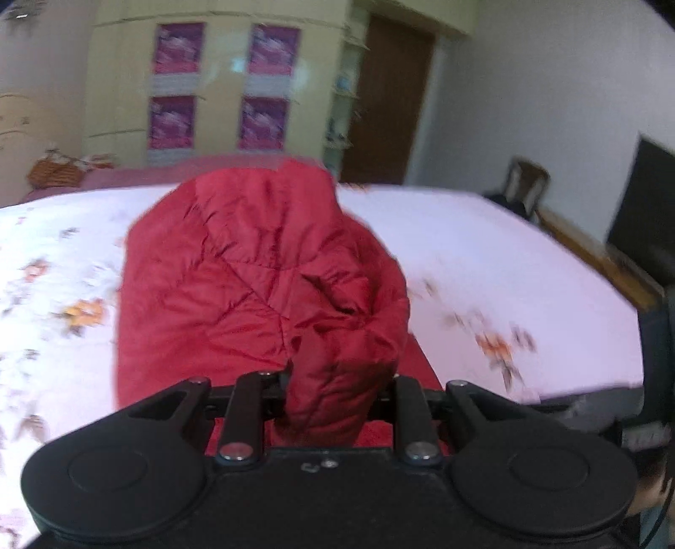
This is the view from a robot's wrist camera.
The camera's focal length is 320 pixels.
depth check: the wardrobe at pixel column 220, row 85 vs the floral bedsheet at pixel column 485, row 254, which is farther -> the wardrobe
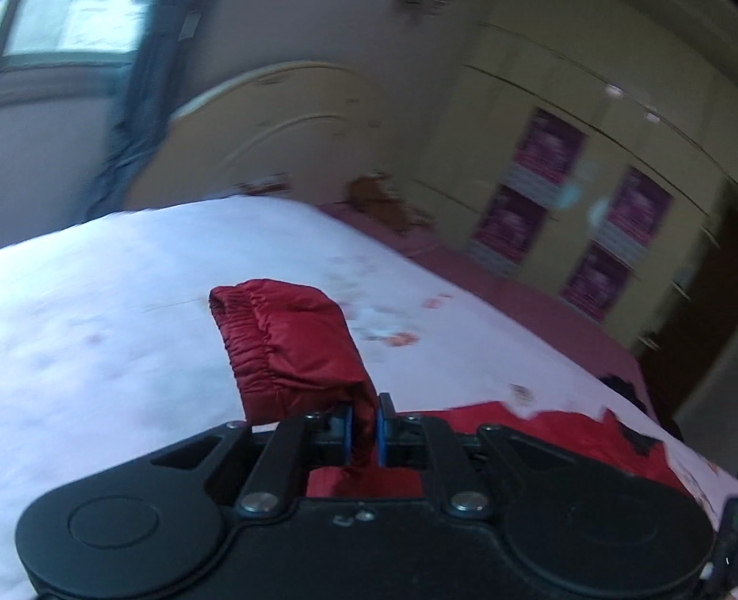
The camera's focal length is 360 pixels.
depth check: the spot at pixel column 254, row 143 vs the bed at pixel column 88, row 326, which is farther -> the spot at pixel column 254, row 143
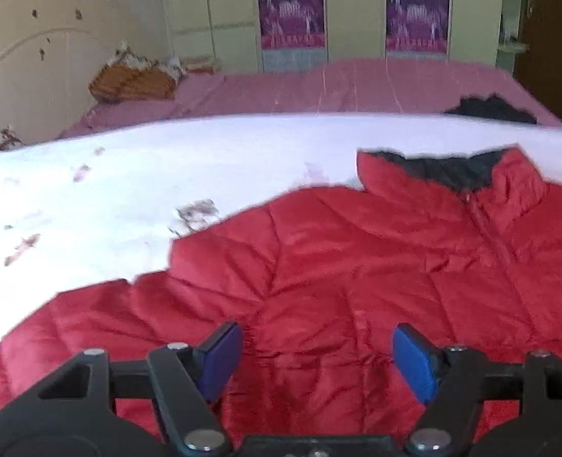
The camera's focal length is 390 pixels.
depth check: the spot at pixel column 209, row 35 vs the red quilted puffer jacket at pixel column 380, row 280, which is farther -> the spot at pixel column 209, row 35
